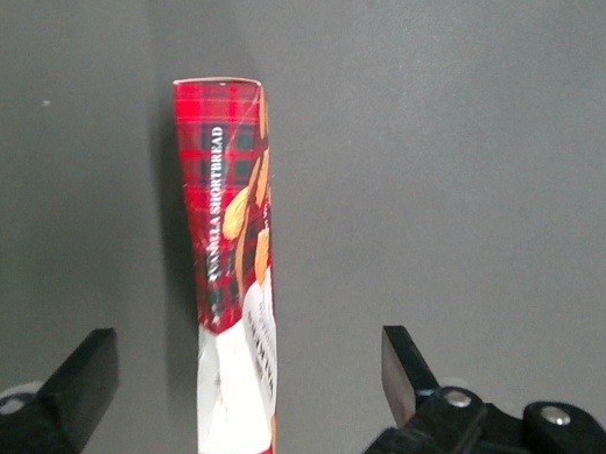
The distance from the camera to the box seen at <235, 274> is 9.4 inches.
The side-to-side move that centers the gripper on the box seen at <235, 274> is 0.4 inches left.
